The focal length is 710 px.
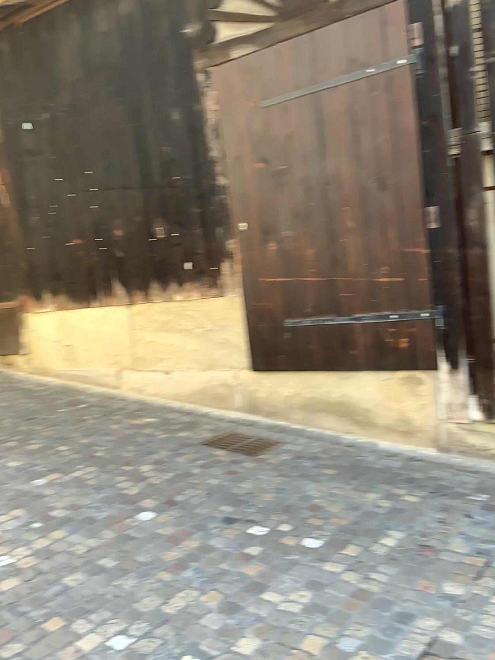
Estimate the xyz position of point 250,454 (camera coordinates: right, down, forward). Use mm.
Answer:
(18, 835, 4768)

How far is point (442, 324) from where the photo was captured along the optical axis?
4521 millimetres

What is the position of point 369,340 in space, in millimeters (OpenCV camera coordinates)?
(835, 76, 4848)

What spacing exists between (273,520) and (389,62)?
289 cm

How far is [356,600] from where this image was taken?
2.95m

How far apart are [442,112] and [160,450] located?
2839 millimetres

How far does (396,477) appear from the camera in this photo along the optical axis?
4276 millimetres

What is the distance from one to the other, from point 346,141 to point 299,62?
2.20 feet

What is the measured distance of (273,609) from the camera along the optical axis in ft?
9.47

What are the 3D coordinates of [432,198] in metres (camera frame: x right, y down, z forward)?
(1.16, -0.82, 4.43)

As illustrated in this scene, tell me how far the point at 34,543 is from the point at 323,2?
149 inches

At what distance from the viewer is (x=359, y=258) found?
15.8 feet

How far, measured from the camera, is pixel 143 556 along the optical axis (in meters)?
3.34

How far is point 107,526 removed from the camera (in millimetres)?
3665

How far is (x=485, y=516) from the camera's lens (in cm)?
368

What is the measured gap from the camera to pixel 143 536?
11.6 ft
